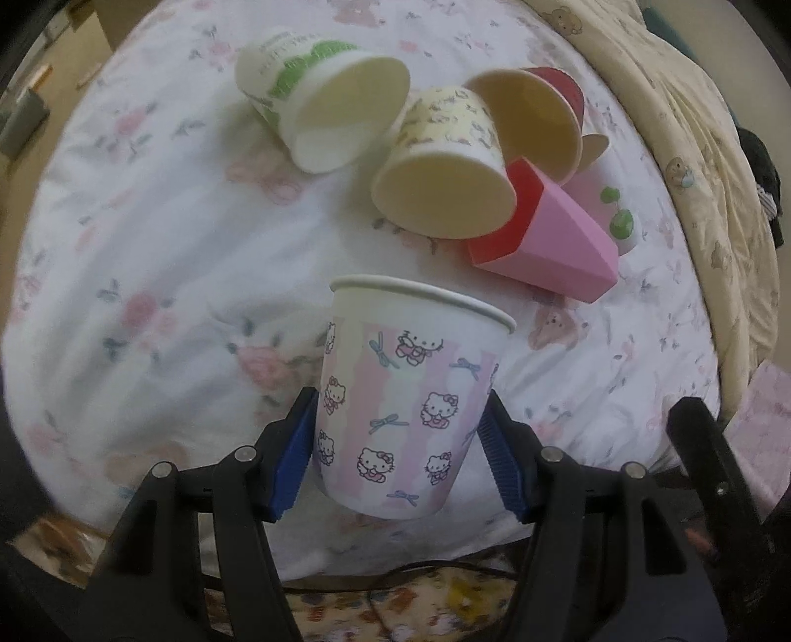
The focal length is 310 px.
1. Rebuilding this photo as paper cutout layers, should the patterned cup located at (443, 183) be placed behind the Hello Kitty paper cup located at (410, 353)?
yes
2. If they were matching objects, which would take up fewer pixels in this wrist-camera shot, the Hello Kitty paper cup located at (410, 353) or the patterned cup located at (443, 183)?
the patterned cup
